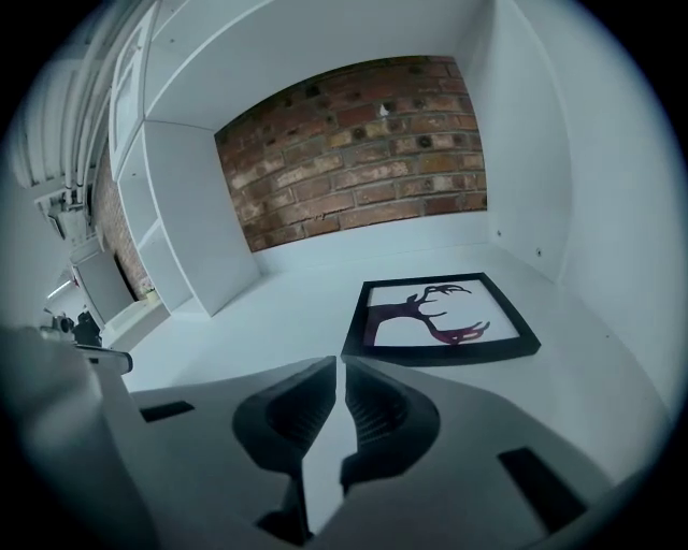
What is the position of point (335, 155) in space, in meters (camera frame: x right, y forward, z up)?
(-0.010, 0.394, 0.348)

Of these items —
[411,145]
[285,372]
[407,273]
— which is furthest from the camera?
[411,145]

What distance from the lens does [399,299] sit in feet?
0.756

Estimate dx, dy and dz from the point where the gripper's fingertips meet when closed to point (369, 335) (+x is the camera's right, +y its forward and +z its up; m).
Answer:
(0.042, 0.076, -0.015)

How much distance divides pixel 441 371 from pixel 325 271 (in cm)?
32.9

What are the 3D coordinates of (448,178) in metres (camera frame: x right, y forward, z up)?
(0.309, 0.366, 0.281)

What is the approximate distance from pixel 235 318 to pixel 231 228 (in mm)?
277

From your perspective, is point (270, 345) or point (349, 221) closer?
point (270, 345)

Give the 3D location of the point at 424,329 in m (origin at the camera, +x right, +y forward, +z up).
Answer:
(0.097, 0.170, -0.059)

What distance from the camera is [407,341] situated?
6.38 inches

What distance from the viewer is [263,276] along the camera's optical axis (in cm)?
49.5

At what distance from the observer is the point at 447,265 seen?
0.932ft

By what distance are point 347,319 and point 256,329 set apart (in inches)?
6.24

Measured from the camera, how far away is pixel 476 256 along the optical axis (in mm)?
286

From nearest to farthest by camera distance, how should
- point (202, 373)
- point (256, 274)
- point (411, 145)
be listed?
1. point (202, 373)
2. point (411, 145)
3. point (256, 274)

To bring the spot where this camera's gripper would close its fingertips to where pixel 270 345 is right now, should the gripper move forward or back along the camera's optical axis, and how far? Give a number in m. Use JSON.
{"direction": "forward", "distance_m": 0.106}

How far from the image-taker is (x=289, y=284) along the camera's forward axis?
388mm

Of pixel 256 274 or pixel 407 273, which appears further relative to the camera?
pixel 256 274

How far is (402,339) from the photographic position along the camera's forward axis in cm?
16.6

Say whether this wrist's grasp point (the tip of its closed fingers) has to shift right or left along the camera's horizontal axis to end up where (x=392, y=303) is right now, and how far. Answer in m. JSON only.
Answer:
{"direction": "right", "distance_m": 0.083}

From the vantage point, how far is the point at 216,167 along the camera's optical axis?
350 millimetres

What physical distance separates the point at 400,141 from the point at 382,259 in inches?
13.13

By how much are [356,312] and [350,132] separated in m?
0.468

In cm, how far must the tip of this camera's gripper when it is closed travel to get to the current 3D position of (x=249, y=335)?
19.9

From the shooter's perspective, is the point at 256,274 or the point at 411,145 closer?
the point at 411,145

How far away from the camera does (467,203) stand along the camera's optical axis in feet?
1.257

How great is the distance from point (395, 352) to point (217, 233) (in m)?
0.482
